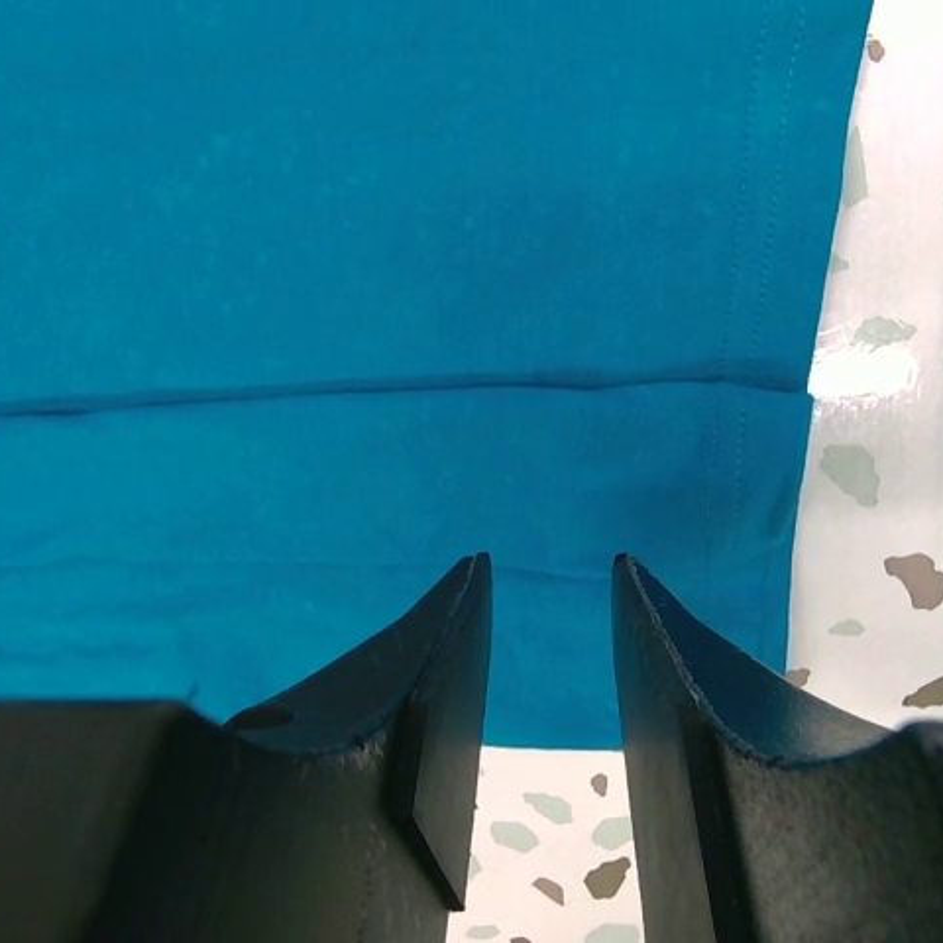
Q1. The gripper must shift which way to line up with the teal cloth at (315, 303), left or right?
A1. left

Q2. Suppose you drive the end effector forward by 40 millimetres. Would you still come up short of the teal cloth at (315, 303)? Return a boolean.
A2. true

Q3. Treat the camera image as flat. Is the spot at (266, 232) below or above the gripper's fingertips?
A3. above

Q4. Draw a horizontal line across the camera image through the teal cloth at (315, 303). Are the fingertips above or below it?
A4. below

